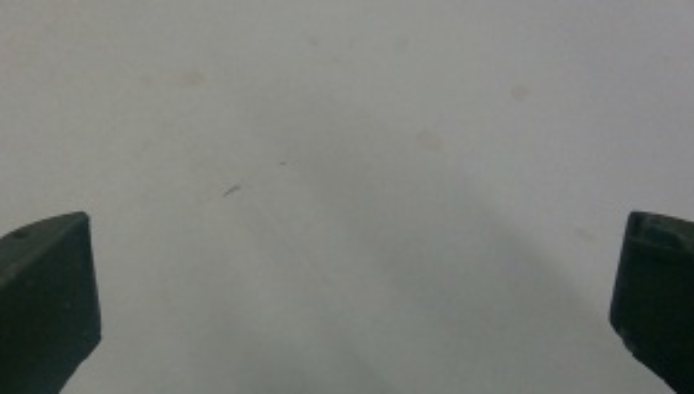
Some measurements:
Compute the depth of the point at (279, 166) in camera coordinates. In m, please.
0.181 m

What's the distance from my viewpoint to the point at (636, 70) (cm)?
21.6 cm

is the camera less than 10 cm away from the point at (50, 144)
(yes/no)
No

